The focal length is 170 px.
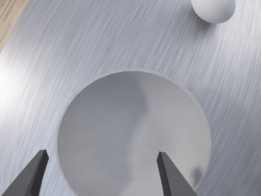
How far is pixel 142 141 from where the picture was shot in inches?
7.15

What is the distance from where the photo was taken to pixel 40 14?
210 mm

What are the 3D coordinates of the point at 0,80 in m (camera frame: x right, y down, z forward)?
(-0.207, -0.034, 0.206)

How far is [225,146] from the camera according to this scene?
0.178 metres

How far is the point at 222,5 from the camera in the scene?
143 millimetres

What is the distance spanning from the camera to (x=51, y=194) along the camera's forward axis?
18.7cm

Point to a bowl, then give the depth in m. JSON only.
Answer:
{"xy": [129, 141], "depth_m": 0.183}

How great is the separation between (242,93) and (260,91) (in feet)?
0.111

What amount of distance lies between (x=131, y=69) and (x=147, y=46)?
0.196 feet

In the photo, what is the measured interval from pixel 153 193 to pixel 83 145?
9.7 cm

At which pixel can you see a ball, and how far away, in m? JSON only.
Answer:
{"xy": [213, 1], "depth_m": 0.144}

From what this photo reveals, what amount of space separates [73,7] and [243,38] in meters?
0.244

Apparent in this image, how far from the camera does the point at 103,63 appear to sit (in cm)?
19.6

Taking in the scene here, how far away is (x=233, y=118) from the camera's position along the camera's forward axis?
0.181m

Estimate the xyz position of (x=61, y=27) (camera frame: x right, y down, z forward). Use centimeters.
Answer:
(-9.3, -10.1, 20.4)

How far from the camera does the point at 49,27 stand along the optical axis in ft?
0.676
